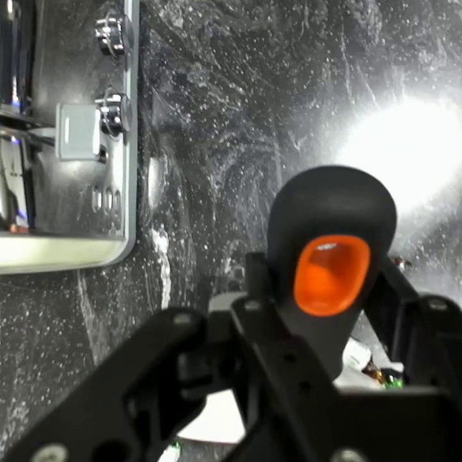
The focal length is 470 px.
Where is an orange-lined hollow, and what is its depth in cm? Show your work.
Pixel: (335, 257)
Opposite edges: (297, 268), (363, 282)
Size in pixels = √((363 - 297)² + (282 - 268)²) = 67 px
Physical size ≈ 2.2 cm
Distance = focal length · physical size / size in pixels = 470 · 2.2 / 67 = 15.4 cm
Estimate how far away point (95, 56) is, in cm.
32.6
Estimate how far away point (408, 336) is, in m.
0.13
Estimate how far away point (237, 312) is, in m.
0.12
